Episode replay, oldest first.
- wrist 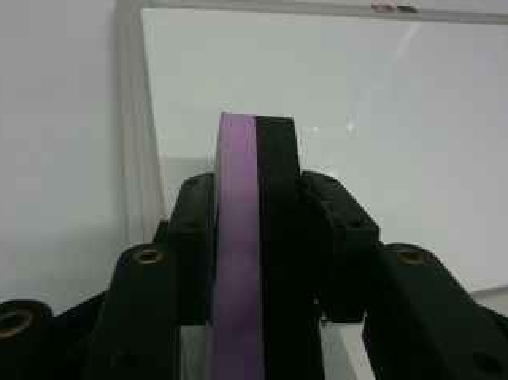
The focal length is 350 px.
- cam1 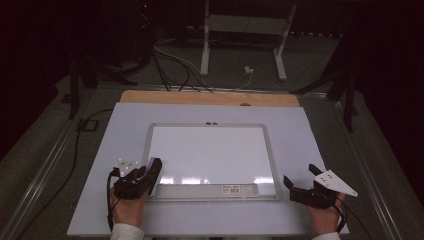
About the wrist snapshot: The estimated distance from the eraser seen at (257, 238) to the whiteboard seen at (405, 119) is 7 inches.
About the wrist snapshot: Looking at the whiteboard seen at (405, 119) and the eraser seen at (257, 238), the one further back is the whiteboard.
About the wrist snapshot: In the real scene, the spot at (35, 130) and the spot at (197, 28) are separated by 5 inches, point to point.
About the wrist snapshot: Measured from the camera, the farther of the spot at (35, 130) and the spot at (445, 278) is the spot at (35, 130).
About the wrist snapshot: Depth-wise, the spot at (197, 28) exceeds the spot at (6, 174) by 3 inches.
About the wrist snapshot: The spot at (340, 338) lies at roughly 5 inches from the camera.
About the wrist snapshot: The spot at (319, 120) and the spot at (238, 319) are 6 inches apart.
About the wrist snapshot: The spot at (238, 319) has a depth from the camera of 3 inches.
